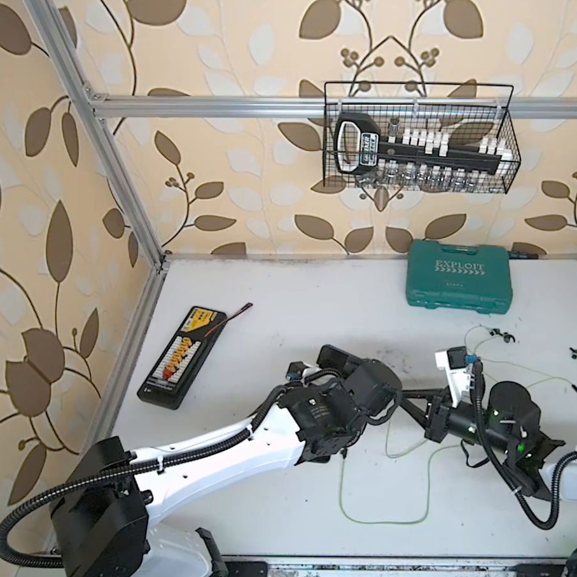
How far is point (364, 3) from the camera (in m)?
0.811
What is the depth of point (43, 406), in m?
0.847
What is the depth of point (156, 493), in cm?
43.2
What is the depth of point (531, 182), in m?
1.088
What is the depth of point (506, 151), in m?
0.837
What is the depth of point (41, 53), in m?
0.840
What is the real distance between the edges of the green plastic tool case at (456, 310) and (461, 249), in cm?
17.9
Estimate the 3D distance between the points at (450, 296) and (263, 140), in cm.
54.6
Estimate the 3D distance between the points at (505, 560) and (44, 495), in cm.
70.4
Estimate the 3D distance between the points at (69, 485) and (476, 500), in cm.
67.3
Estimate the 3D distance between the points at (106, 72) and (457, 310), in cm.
88.4
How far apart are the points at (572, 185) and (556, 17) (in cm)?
38.6
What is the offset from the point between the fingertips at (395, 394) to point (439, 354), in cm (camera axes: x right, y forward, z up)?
6.6, -5.7, 7.6
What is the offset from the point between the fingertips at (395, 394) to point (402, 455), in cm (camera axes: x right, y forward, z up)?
2.2, 9.2, -13.5
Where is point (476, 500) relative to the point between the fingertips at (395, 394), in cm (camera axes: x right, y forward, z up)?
14.9, 3.8, -19.8
